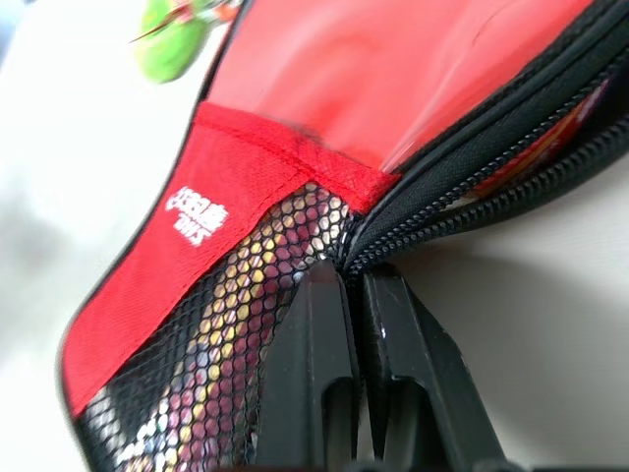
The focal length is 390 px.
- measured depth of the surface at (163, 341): 0.11 meters
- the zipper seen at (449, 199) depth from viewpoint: 0.08 meters
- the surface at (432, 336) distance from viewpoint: 0.07 meters
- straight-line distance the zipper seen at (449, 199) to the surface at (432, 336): 0.03 meters
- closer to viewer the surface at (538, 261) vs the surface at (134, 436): the surface at (538, 261)
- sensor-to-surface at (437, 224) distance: 0.08 meters
